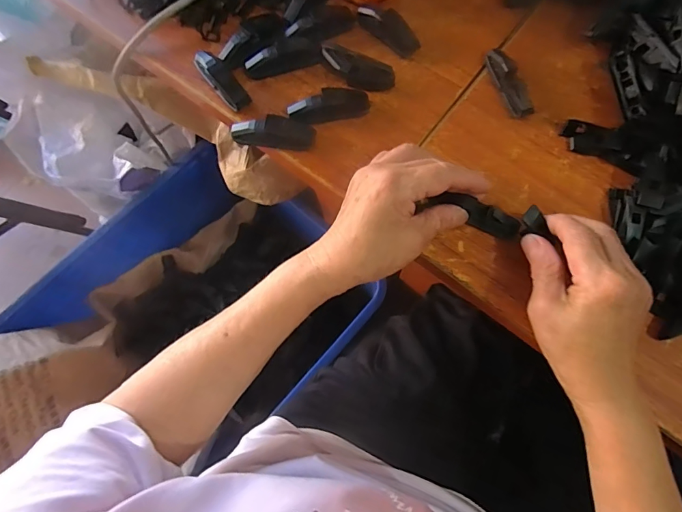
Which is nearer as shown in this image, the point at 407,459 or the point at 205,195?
the point at 407,459

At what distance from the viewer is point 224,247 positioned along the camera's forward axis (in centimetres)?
88.5

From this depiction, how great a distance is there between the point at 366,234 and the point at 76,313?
677mm

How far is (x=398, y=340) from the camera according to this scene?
0.427 m

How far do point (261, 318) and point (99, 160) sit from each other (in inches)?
25.06

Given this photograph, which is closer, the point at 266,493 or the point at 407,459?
the point at 266,493

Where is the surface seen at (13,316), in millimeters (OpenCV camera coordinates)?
(-487, 89, 679)

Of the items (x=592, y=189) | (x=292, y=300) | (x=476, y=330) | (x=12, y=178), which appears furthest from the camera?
(x=12, y=178)

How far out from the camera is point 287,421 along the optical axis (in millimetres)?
402

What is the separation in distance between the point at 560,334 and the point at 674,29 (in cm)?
29.4

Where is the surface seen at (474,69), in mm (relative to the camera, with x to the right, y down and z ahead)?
(131, -182, 395)

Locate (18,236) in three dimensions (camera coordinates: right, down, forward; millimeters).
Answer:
(-760, -48, 1069)

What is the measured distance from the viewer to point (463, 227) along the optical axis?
35.1 centimetres

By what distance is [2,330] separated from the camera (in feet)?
2.224

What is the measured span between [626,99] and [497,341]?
0.254 meters

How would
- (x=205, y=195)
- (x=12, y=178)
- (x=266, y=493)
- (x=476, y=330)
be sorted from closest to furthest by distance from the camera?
(x=266, y=493) → (x=476, y=330) → (x=205, y=195) → (x=12, y=178)

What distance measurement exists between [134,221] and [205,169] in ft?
0.484

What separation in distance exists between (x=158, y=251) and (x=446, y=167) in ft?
2.229

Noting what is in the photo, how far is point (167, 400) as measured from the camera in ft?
1.064

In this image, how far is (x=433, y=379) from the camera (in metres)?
0.394

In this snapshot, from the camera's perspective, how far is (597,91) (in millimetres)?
381

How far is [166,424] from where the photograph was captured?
0.324m

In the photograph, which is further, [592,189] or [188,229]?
[188,229]
